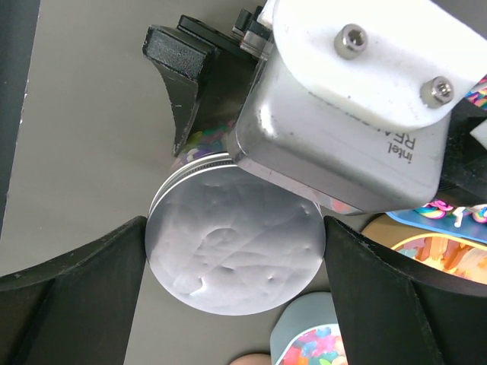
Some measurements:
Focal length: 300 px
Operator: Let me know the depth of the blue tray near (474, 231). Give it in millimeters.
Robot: 215 millimetres
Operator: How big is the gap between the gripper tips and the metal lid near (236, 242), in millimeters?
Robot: 14 millimetres
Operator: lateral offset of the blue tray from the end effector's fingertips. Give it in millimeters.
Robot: right: 173 millimetres
